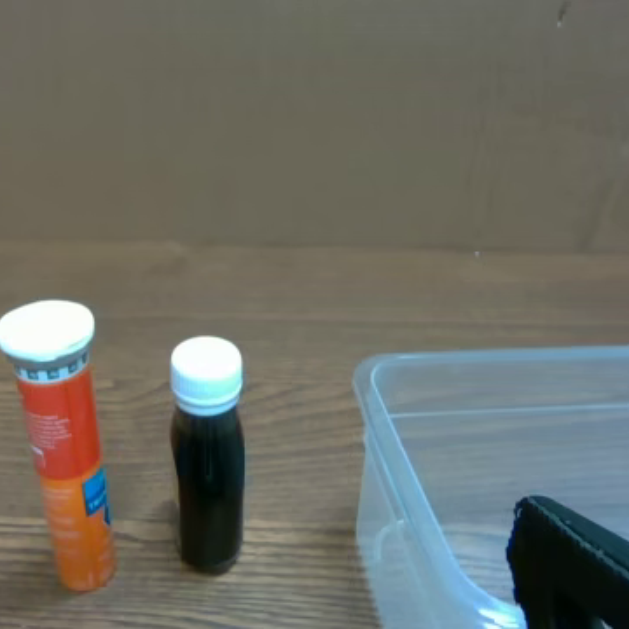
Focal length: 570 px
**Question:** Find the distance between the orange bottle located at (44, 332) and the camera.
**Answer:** Depth: 0.199 m.

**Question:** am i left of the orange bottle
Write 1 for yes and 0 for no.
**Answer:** 0

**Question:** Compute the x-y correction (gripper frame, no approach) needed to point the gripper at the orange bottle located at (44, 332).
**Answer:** The gripper should go 0.067 m to the left and 0.021 m down.

